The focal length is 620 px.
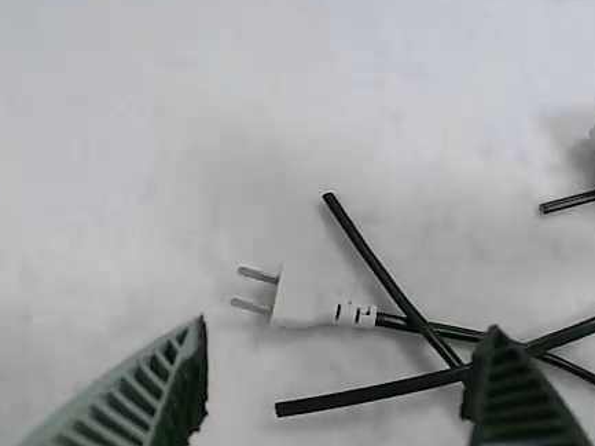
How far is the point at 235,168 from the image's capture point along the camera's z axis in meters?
0.264

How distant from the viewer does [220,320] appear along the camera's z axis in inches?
9.24

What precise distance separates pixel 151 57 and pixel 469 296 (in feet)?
0.579

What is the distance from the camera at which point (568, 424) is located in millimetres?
100

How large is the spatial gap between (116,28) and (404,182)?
156 millimetres

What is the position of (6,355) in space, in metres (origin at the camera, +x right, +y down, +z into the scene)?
(-0.109, 0.050, 0.224)

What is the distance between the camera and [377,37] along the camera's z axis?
30.0 centimetres

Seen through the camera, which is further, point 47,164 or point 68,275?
point 47,164

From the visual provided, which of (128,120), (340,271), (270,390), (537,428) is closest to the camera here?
(537,428)

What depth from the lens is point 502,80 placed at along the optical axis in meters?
0.292

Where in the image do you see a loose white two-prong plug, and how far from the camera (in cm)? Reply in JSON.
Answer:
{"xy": [282, 293], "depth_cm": 22.9}

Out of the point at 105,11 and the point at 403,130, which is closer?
the point at 403,130

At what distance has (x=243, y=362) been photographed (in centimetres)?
22.8

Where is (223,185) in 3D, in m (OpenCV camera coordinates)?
(-0.031, -0.016, 0.260)

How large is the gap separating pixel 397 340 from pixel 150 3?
19.9 cm

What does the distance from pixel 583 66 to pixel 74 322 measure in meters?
0.250

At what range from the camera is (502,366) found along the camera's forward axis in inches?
4.54

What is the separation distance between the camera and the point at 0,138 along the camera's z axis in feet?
0.868
